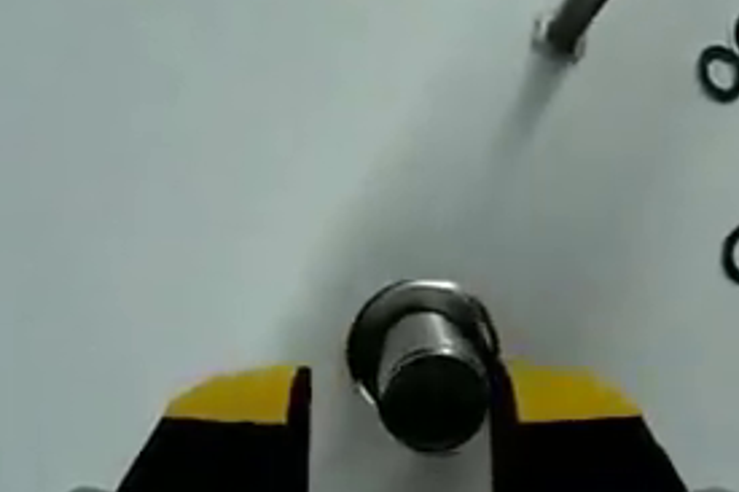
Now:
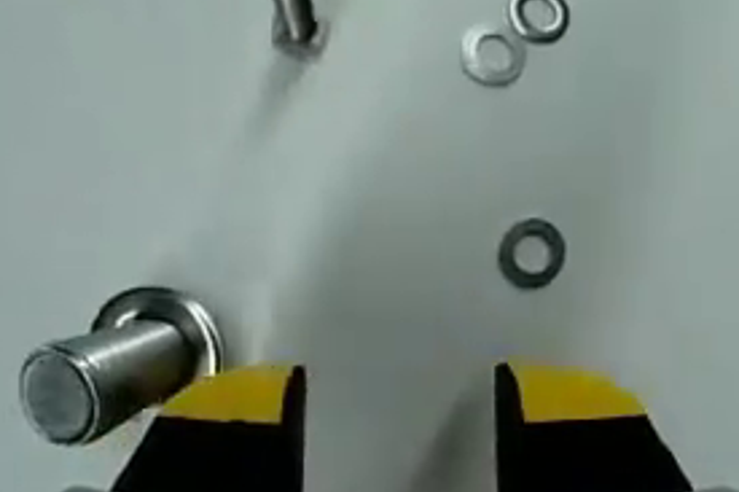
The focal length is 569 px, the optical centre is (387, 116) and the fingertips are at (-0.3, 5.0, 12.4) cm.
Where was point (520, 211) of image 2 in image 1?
out of view
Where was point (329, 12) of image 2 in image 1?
[582, 23]
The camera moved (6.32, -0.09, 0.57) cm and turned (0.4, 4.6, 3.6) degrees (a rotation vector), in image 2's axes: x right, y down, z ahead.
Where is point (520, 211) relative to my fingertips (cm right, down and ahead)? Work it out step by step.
In image 1: out of view, so can't triangulate
Depth by eye ≈ 15.7 cm
Right of the camera ≈ 3.8 cm
Down from the camera ≈ 2.7 cm
Offset = (right, down, depth) − fingertips = (3.8, 2.7, 15.7) − (-0.3, 5.0, 12.4) = (4.1, -2.3, 3.3) cm
Between the fingers? no
